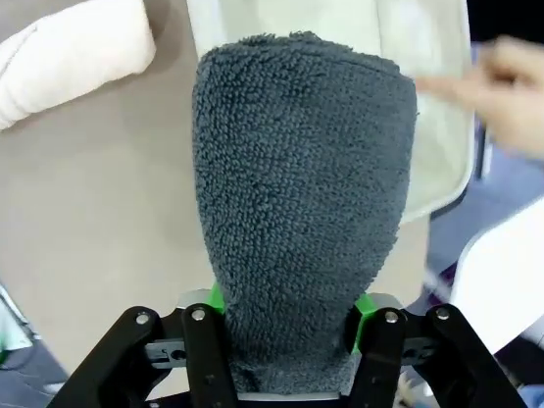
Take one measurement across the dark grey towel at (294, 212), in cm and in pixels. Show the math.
Physical size ~ 6.1 cm
Edges: (199, 214), (402, 211)
Size in pixels = sqrt((402 - 199)**2 + (214 - 211)**2) = 203 px
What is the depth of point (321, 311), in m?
0.104
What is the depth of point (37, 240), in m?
0.319
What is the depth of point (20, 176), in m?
0.290
